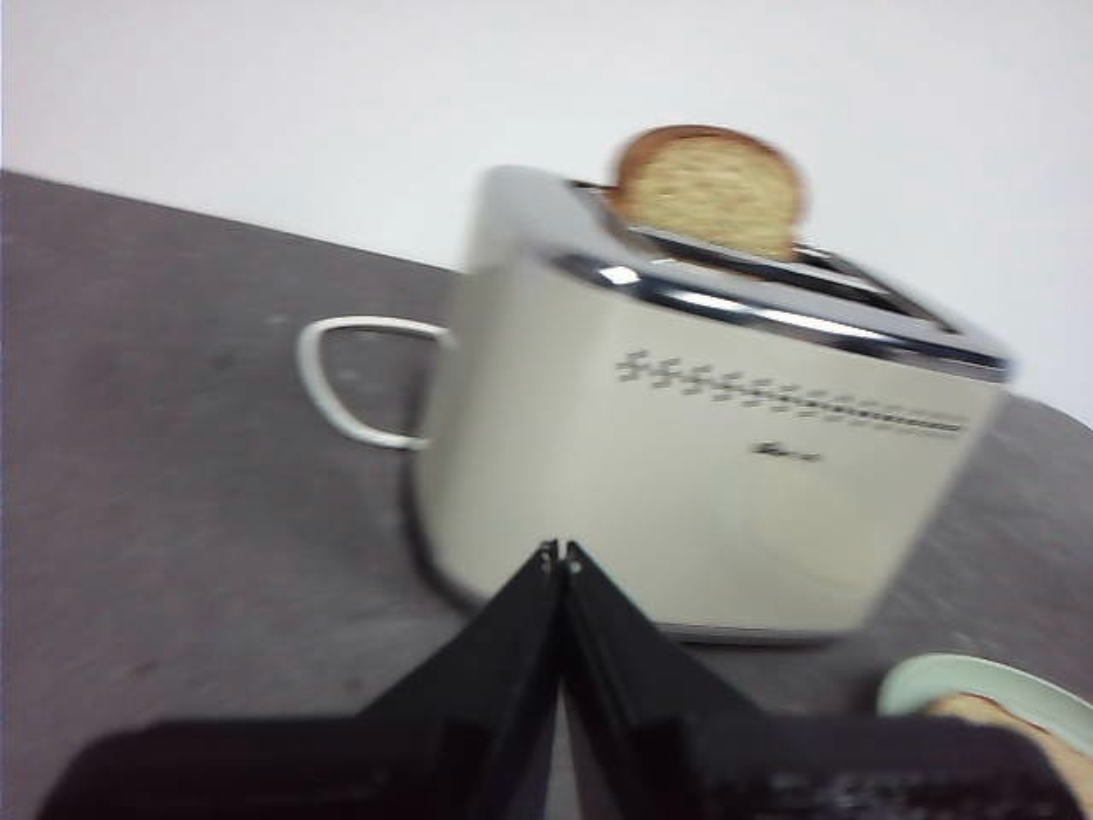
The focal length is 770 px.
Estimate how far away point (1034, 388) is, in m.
1.10
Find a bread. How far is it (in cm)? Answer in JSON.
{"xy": [707, 183], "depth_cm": 37.3}
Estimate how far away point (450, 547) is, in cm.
34.4
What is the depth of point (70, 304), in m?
0.50
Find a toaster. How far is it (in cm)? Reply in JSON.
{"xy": [748, 427], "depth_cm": 31.4}
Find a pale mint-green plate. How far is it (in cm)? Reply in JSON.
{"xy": [924, 679], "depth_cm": 40.1}
